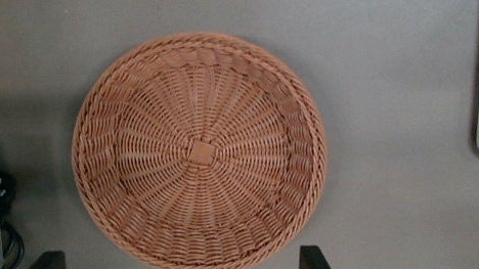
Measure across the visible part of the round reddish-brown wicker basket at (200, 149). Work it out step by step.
Actual span ≈ 28.9 cm
Opposite edges: (73, 153), (325, 153)
Apparent span = 325 - 73 = 252 px
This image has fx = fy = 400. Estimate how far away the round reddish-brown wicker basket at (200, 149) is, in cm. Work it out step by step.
Depth = focal length * actual span / apparent span = 400 * 28.9 / 252 = 45.9 cm
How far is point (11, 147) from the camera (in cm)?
50.7
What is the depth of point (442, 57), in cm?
49.6
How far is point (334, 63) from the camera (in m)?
0.494
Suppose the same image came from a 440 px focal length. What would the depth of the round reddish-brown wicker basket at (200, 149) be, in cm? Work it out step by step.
Depth = focal length * actual span / apparent span = 440 * 28.9 / 252 = 50.5 cm
